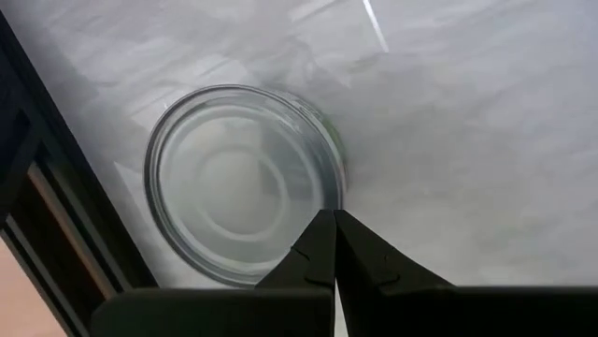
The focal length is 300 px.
Looking through the camera, the spot at <495, 168> is about 13.1 centimetres away.
Of the spot at <15, 194> and the spot at <578, 99>, the one sitting further away is the spot at <15, 194>.
Relative to the camera, the spot at <449, 249> sits at a depth of 14.6 centimetres.
In camera coordinates, the spot at <78, 61> has a depth of 16.6 centimetres.
The distance between the lens and the spot at <578, 208> is 12.8 centimetres.
The spot at <230, 40> has a depth from the camera of 14.3 centimetres.
The straight-line distance between the spot at <449, 249> and the spot at <78, 61> is 22.0 centimetres.
